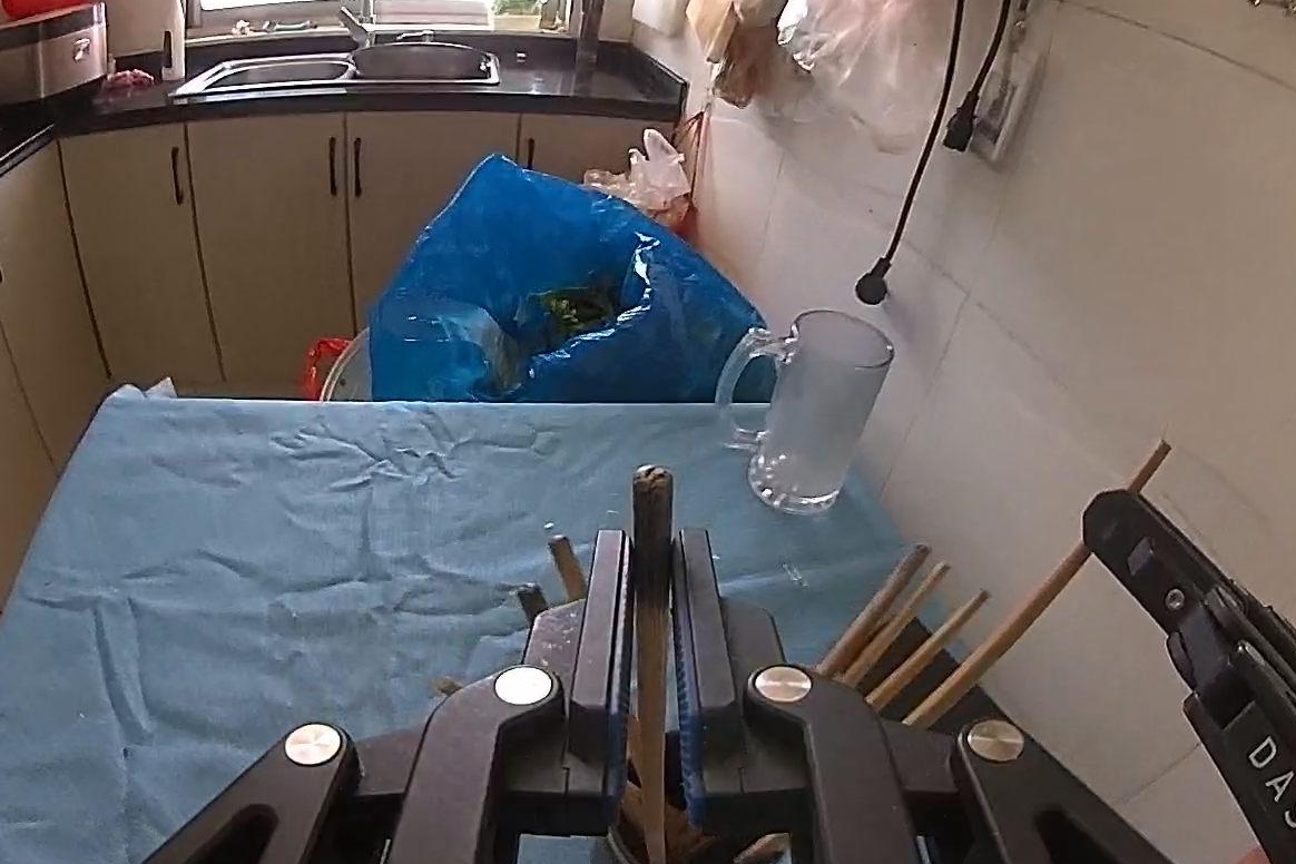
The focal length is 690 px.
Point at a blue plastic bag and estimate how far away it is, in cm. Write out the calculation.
Location: (464, 324)
Opposite edges: (396, 277), (728, 281)
Size in pixels = √((728 − 396)² + (281 − 277)²) = 332 px
Real size ≈ 39.6 cm
Distance = focal length × real size / size in pixels = 690 × 39.6 / 332 = 82.3 cm
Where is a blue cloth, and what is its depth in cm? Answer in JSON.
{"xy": [235, 575], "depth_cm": 39.2}
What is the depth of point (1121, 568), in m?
0.140
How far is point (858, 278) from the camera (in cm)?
79.4
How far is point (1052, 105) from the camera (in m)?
0.480
